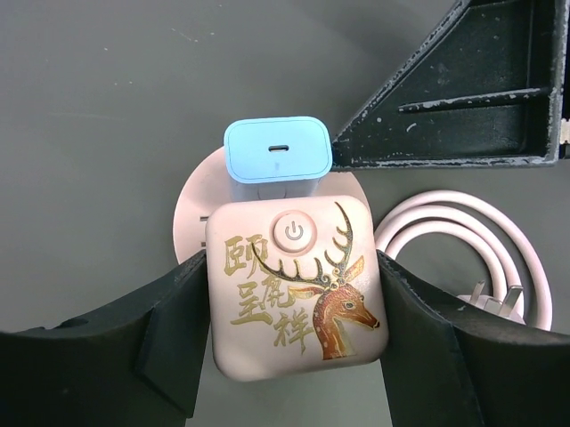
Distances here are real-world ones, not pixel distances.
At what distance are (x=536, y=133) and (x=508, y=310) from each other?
0.11 meters

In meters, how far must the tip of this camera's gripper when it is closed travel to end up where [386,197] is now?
0.09

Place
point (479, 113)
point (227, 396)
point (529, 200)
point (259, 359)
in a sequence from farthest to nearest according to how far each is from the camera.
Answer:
point (529, 200), point (227, 396), point (479, 113), point (259, 359)

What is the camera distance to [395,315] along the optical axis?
107 millimetres

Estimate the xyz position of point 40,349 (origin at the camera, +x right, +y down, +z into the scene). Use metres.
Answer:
(-0.033, 0.018, 0.046)

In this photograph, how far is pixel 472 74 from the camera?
124mm

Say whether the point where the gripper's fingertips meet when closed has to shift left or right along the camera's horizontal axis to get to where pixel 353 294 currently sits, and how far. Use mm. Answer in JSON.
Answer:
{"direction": "right", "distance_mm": 19}

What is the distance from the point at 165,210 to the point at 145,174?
2.4cm

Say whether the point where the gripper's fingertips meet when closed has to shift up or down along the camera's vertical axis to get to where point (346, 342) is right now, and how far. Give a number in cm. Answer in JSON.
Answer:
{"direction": "down", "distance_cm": 1.9}

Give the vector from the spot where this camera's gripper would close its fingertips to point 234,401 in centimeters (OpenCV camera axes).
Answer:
(-2.9, 7.7, 2.7)

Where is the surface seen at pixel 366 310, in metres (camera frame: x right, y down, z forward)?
(0.023, 0.030, 0.106)

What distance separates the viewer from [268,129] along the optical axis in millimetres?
139

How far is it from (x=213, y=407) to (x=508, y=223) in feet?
0.66

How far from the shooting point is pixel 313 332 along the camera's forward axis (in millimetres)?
103

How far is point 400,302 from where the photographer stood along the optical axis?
10.2cm

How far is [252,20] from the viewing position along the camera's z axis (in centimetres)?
23.4

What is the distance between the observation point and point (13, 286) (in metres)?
0.18

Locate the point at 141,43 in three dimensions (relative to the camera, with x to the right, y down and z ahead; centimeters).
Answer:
(-9.4, -10.9, 21.9)

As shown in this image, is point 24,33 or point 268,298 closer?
point 268,298

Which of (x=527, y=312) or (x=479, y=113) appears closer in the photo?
(x=479, y=113)

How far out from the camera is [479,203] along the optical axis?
0.707 feet

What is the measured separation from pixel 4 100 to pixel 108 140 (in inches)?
2.51

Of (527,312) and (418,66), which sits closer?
(418,66)

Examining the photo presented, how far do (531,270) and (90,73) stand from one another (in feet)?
0.97

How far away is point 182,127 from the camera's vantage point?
0.21m

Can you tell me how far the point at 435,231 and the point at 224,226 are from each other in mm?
147

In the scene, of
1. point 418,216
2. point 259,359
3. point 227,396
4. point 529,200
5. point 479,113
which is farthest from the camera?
point 529,200
